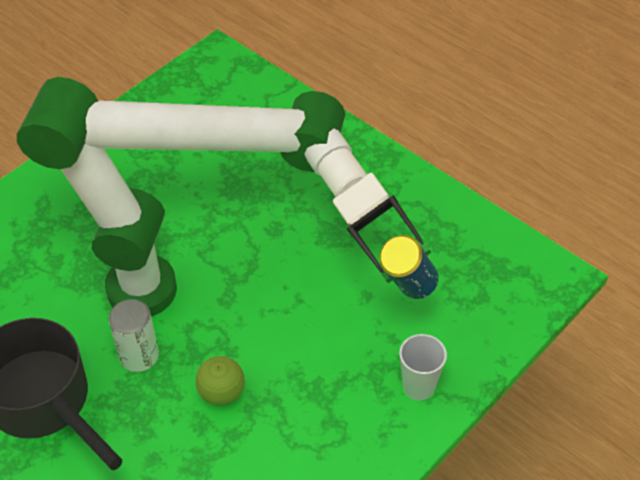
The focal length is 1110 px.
Prompt: The can at (134, 335) — depth? No need to be exact.
Response: ~1.7 m

Prompt: Would you say the cup at (421, 360) lies more than 1 m from where the camera is?
Response: yes

Prompt: When you look at this photo, can you tell me which of the two, the spot at pixel (359, 74) or the spot at pixel (51, 125), is positioned farther away from the camera that took it?
Response: the spot at pixel (359, 74)

Prompt: Depth to the spot at pixel (361, 322), please. No need to be exact.
Response: ~1.9 m

Prompt: Distance between the pot at (41, 375) and the spot at pixel (361, 322) please
No need to be exact.
Response: ~0.5 m

Prompt: the depth at the pot at (41, 375)? No need to be exact.
Response: ~1.8 m

Prompt: Which object lies further away from the lens, the spot at pixel (347, 127) or the spot at pixel (334, 369)?
Response: the spot at pixel (347, 127)

